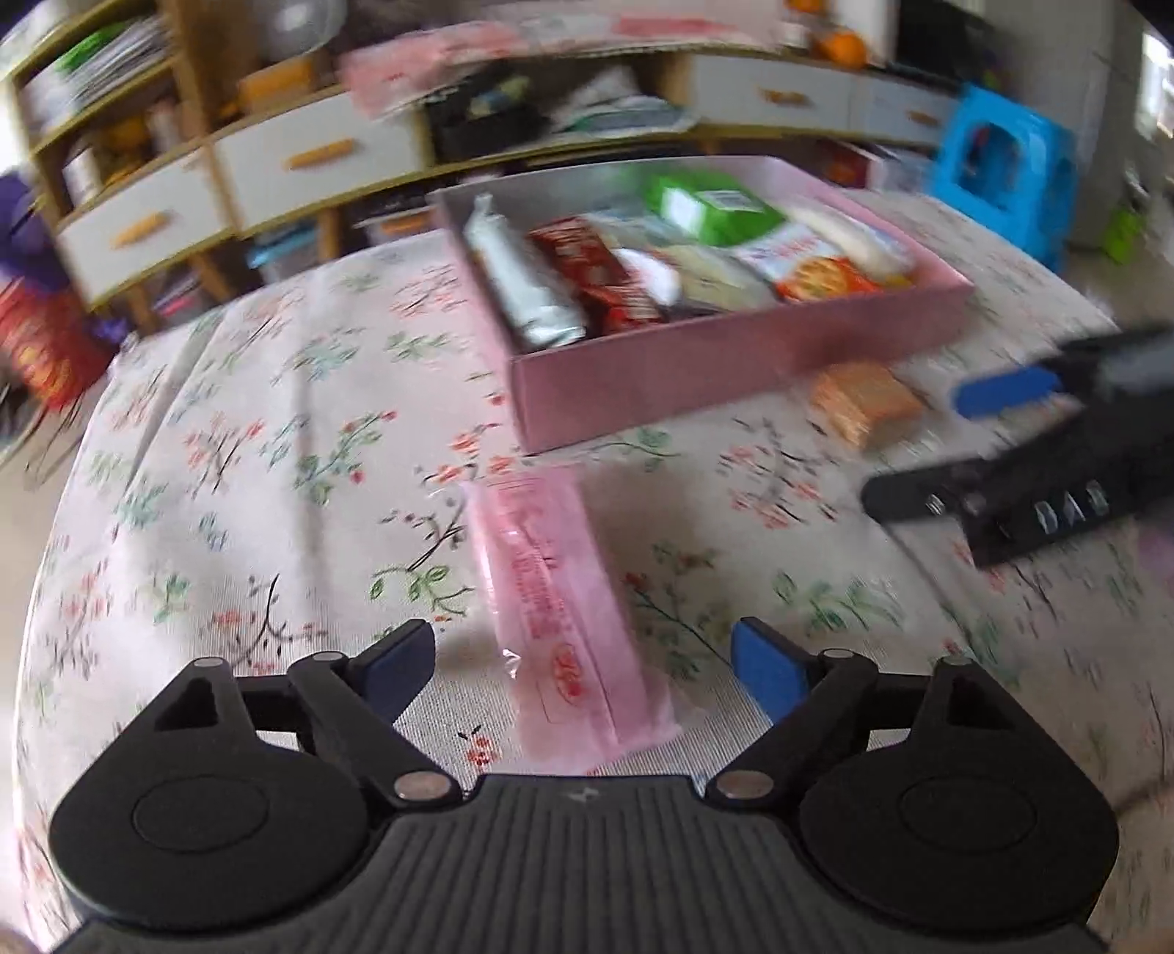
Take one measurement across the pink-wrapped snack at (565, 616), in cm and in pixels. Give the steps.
Actual size ≈ 3.4 cm
Opposite edges: (496, 636), (620, 601)
Size in pixels = √((620 − 496)² + (636 − 601)²) = 129 px
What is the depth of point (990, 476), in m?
0.119
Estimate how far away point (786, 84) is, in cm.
88.3
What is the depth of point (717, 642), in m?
0.159
